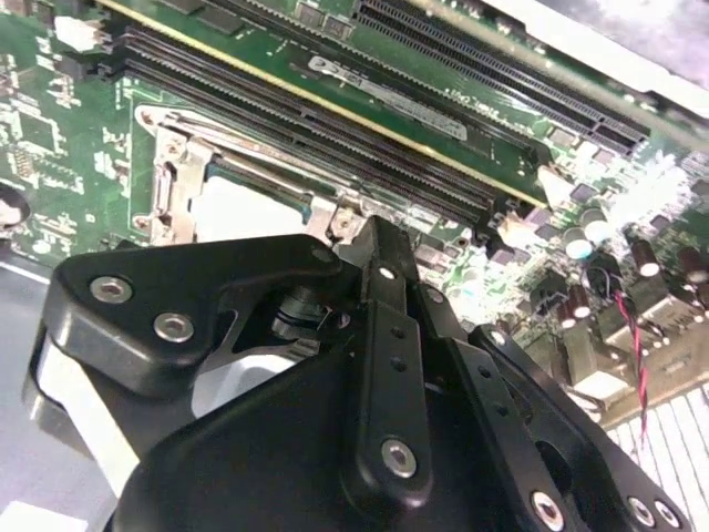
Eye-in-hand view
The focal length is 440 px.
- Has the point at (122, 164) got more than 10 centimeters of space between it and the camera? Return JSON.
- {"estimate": true}
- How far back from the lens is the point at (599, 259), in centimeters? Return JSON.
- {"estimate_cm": 16.4}
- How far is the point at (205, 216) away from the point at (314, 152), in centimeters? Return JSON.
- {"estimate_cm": 5.7}
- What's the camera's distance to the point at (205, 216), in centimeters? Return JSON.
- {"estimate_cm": 18.0}
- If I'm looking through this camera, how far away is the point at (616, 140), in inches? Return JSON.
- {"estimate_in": 4.9}
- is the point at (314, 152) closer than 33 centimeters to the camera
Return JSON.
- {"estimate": true}
